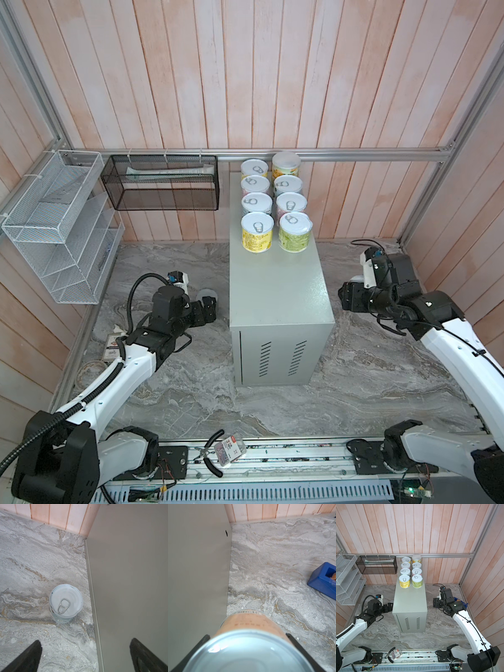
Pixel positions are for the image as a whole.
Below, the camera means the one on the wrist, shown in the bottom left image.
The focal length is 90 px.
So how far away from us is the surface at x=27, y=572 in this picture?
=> approx. 26.9cm
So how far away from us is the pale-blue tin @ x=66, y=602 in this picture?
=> approx. 20.7cm
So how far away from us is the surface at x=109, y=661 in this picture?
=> approx. 20.2cm
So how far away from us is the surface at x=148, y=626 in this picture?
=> approx. 13.0cm
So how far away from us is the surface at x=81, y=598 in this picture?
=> approx. 22.3cm
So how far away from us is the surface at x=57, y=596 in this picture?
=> approx. 20.7cm
